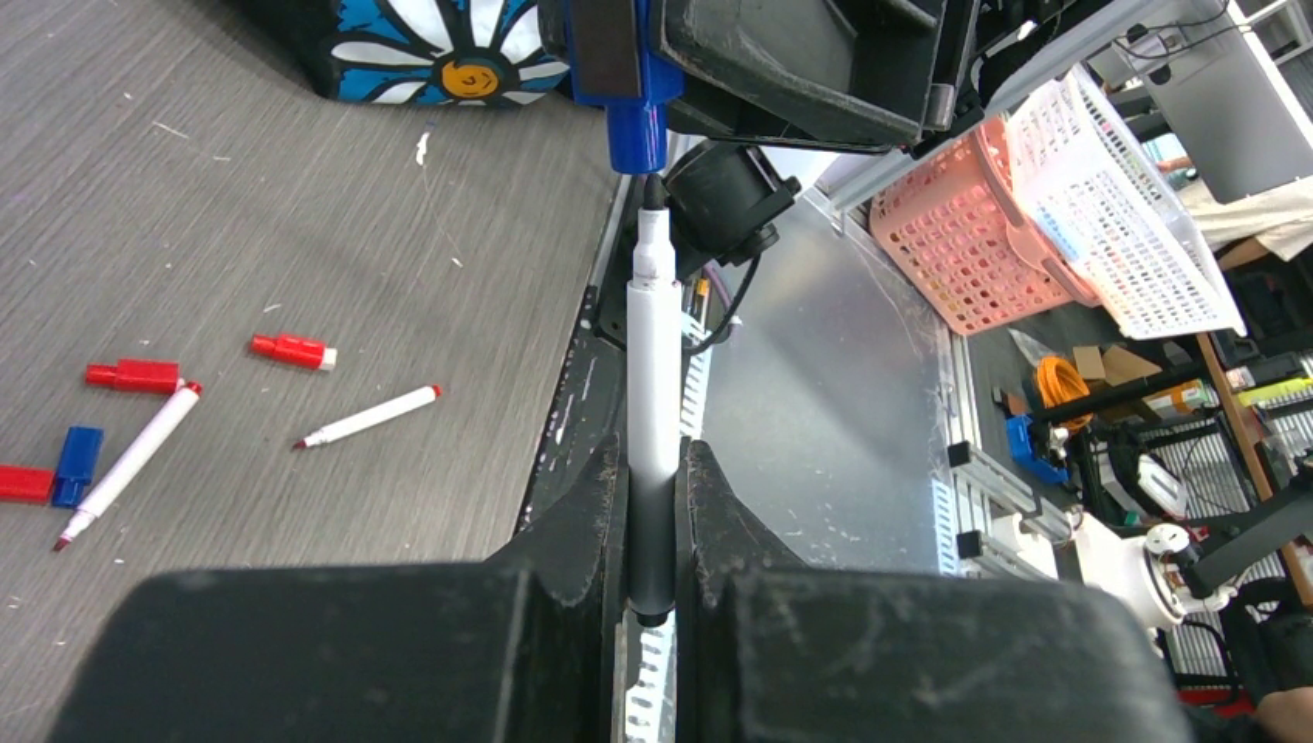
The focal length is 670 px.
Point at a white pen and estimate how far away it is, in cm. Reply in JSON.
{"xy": [412, 401], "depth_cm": 39.0}
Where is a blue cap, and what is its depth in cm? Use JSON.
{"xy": [75, 471], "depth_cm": 27.7}
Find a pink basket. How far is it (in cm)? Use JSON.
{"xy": [954, 232], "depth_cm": 82.4}
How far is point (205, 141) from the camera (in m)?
0.375
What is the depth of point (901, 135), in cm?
13.8
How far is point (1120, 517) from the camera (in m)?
3.319
